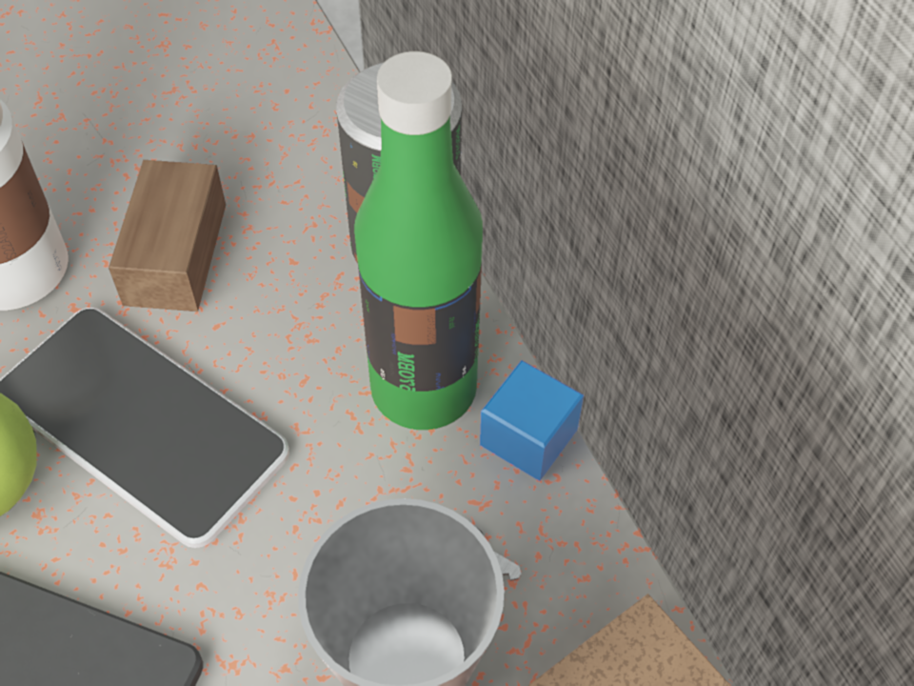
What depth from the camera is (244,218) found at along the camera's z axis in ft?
2.445

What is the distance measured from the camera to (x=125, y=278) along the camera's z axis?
2.242 ft

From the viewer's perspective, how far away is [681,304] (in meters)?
1.097

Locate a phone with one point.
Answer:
(145, 426)

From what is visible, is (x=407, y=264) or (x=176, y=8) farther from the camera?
(x=176, y=8)

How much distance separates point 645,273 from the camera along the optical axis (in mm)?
1144

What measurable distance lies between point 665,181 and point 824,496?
0.966ft

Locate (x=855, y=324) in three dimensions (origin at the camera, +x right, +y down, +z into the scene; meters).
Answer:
(0.280, -0.013, 0.848)

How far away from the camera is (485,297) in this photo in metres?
0.712

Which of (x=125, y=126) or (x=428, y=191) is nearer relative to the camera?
(x=428, y=191)

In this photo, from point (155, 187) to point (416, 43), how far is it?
887mm

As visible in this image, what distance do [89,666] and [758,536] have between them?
0.713m

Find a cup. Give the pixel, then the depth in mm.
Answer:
[401, 595], 596 mm

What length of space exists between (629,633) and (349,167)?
28.0 cm

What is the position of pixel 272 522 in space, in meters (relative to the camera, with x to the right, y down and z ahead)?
(-0.096, 0.093, 0.630)

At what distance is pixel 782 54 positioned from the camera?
0.813 metres

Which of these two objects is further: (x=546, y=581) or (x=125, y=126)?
(x=125, y=126)

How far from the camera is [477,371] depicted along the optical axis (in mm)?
661

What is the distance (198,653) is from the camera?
0.580 metres
